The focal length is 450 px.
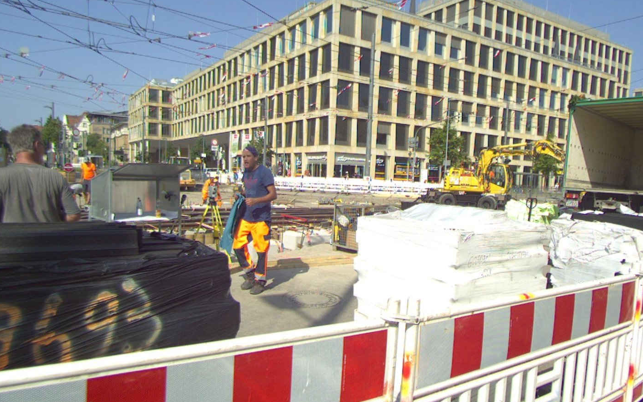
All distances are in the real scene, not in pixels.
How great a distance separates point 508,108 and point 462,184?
133 feet

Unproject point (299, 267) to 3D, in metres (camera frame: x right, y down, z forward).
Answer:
(-0.37, 1.04, 7.37)

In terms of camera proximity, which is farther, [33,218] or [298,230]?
[298,230]

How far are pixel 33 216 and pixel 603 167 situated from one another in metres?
17.6

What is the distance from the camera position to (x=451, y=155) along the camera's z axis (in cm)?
4756

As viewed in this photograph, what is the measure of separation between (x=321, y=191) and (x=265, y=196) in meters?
27.4

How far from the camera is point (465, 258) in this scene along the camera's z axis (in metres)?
2.34

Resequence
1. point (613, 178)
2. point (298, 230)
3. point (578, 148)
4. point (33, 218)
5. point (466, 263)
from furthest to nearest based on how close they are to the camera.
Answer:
1. point (613, 178)
2. point (578, 148)
3. point (298, 230)
4. point (33, 218)
5. point (466, 263)

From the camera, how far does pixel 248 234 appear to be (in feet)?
19.5

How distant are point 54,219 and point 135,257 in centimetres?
640

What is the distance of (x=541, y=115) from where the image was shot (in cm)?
6758

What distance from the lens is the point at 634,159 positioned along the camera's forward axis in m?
17.3

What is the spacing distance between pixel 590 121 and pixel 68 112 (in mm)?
34432

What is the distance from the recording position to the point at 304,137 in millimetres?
52546

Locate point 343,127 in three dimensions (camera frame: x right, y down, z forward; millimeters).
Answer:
(2419, -7702, 49162)

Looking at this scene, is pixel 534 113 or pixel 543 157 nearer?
pixel 543 157

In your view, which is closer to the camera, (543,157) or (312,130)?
(312,130)

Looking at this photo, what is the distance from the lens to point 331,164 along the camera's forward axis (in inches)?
1902

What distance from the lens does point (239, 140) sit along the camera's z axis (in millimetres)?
58290

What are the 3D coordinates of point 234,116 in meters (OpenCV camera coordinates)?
(-13.69, -12.70, 70.98)

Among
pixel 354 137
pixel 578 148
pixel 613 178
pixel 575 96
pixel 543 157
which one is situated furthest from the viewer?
pixel 543 157

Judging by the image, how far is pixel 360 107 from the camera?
49587 millimetres

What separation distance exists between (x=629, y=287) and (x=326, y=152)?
45.5 m
